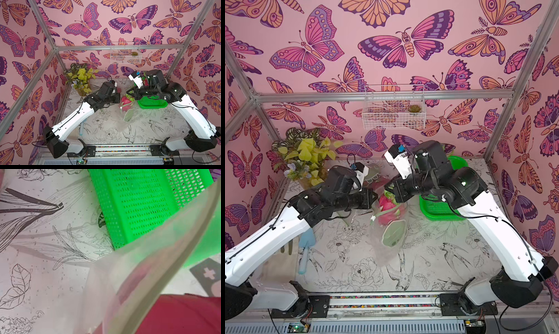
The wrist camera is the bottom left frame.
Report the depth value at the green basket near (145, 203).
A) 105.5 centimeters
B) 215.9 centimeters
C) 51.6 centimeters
C
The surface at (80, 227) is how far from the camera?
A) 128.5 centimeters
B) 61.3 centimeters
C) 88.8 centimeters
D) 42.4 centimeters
D
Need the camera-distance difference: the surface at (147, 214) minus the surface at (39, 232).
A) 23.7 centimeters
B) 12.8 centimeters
B
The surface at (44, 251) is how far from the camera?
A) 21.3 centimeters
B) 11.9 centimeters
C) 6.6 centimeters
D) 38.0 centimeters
D
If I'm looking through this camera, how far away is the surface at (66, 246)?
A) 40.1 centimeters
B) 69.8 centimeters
A
